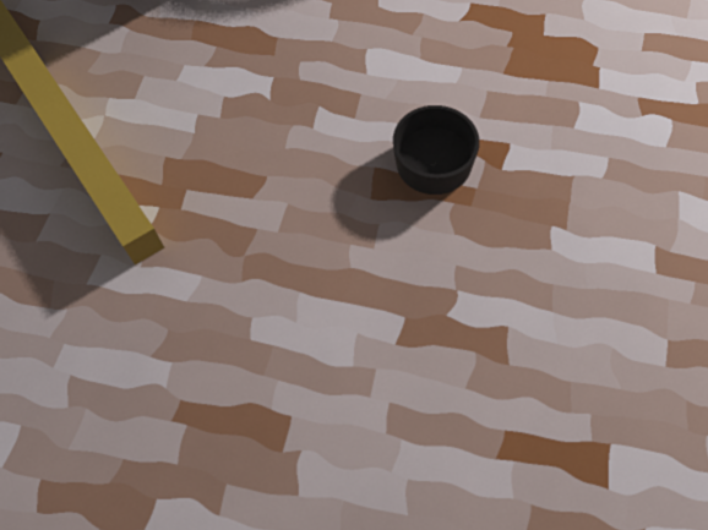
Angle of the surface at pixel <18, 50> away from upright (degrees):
90
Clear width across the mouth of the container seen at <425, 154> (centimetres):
3.4
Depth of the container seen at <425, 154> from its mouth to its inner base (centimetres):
1.3
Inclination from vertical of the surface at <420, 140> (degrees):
90
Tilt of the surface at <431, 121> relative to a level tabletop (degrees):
83
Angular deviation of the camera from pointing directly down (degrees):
26
